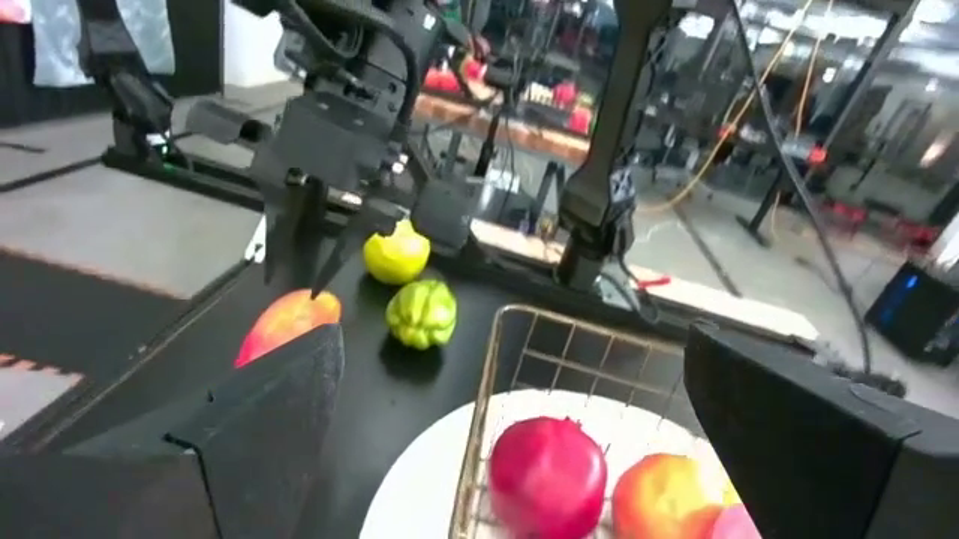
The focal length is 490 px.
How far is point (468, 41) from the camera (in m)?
0.337
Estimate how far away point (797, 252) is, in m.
4.013
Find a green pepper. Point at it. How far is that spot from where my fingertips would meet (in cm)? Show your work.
Where the fingertips would meet: at (524, 348), depth: about 10.9 cm
Green pepper: at (423, 313), depth: about 44.0 cm
Forward = object depth - fingertip depth = 44.0 - 10.9 = 33.1 cm
Right of the fingertips: about -5.9 cm
Down from the fingertips: about 2.5 cm
Distance = sqrt(forward^2 + right^2 + down^2) = sqrt(33.1^2 + (-5.9)^2 + 2.5^2) = 33.7 cm
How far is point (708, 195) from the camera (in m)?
4.309
